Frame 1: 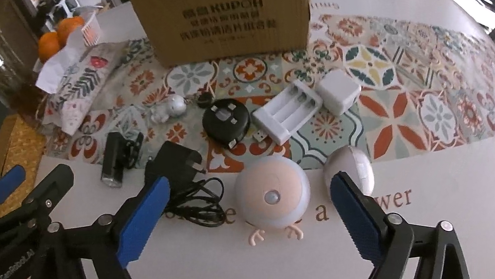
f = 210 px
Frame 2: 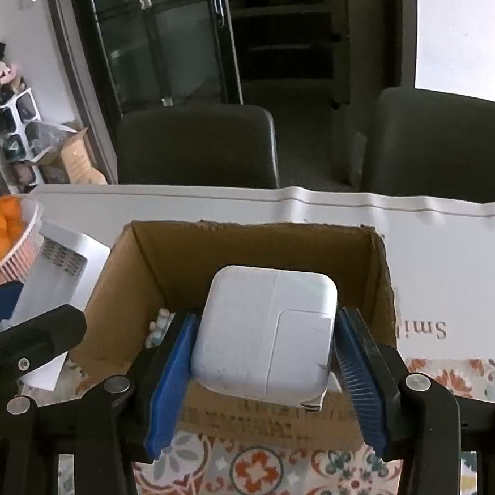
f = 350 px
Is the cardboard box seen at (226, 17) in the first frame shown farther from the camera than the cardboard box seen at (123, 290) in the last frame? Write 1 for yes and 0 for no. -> 0
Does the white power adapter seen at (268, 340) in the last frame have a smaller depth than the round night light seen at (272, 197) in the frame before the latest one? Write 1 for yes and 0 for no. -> 1
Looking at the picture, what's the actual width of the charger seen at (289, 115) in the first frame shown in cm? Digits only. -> 4.8
